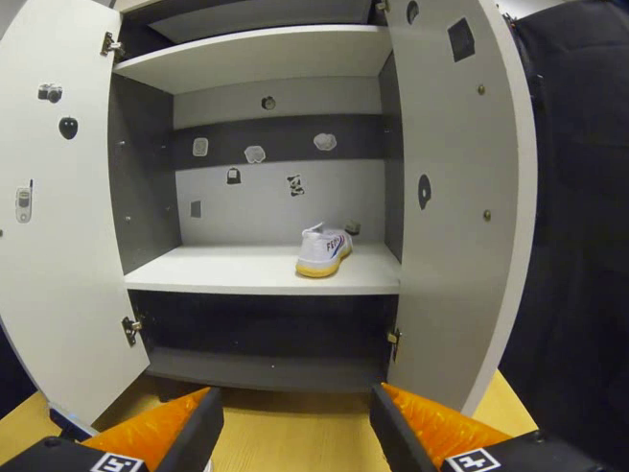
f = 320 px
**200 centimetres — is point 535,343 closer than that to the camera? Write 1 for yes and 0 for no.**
1

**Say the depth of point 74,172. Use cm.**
32.8 centimetres

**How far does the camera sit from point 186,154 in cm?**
67.0 centimetres

